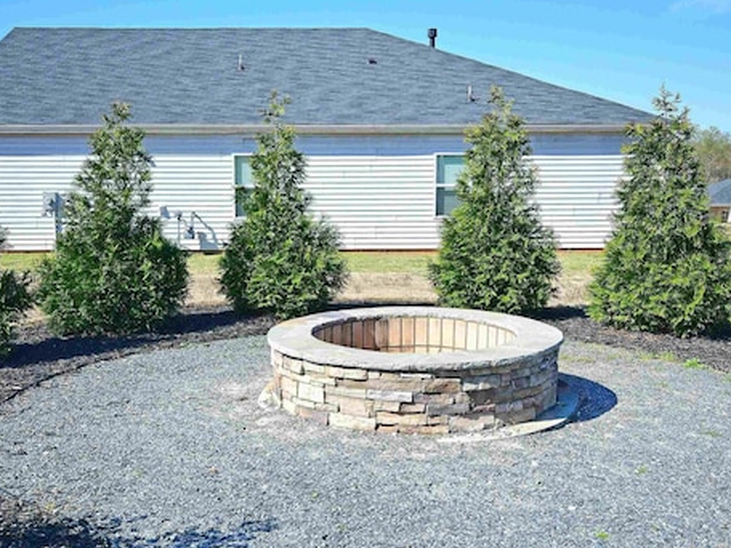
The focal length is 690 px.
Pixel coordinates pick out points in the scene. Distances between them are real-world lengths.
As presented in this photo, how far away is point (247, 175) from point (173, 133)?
1.92m

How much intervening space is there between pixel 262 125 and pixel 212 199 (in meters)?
2.17

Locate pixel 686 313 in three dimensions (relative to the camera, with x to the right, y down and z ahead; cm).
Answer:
(421, 52, 874)

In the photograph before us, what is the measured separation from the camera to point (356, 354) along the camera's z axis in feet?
18.3

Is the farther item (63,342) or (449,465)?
(63,342)

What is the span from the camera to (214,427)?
5739 mm

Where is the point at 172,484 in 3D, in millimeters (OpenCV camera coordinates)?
(-1256, 1378, 4619)

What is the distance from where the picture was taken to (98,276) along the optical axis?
9.04 metres

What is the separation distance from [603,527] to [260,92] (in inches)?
601

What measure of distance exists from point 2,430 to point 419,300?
7045mm

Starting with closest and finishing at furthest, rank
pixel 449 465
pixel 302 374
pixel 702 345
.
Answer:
pixel 449 465, pixel 302 374, pixel 702 345

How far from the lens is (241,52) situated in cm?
1895

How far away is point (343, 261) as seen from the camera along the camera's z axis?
10.1 m

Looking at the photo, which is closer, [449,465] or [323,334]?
[449,465]

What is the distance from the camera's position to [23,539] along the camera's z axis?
12.6 ft

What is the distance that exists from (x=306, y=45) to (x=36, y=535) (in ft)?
56.2

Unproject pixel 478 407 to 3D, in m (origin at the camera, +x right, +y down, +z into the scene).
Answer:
(0.90, 1.06, 5.43)

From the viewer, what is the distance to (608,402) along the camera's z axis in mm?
6321

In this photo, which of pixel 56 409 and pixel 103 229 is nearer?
pixel 56 409

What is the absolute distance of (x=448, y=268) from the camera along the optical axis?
10342 mm

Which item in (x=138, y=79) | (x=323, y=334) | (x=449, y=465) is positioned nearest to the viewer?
(x=449, y=465)

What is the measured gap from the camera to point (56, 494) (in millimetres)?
4492

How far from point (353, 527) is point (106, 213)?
6.44 m
